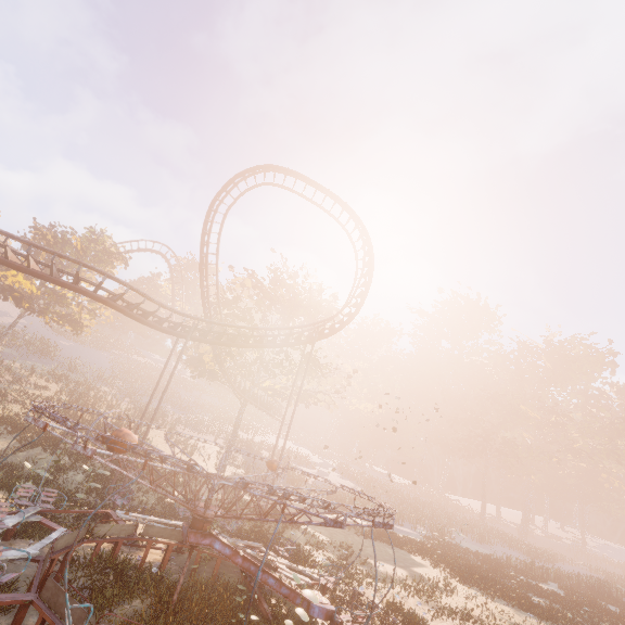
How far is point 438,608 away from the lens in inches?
601

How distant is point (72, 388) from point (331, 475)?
3259cm

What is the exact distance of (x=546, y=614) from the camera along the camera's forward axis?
17.1 metres

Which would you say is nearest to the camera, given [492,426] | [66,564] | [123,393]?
[66,564]

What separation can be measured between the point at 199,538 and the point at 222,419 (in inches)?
1836

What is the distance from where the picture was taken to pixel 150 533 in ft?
38.4

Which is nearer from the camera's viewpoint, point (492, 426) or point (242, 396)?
point (242, 396)

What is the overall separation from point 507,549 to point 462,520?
5.51m

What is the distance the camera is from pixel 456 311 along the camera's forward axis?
6886 cm

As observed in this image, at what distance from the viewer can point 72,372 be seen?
1575 inches

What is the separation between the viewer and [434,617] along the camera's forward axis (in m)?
14.6

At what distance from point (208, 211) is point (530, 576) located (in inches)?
1486

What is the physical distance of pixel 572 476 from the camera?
75.2 meters

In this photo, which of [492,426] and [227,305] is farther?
[492,426]

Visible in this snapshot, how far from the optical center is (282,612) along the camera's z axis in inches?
421

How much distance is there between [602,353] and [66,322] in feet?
260

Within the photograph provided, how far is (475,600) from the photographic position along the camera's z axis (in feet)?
55.4

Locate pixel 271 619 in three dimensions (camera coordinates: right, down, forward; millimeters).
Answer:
(-1194, 8925, 10147)

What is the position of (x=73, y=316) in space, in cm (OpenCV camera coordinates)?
(-2340, 42, 3353)

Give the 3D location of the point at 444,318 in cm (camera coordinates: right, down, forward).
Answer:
(2674, 131, 7109)

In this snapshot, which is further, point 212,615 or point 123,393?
point 123,393

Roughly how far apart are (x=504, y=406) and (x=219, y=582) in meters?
55.5

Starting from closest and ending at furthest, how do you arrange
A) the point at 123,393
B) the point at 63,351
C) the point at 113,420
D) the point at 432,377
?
the point at 113,420
the point at 123,393
the point at 63,351
the point at 432,377
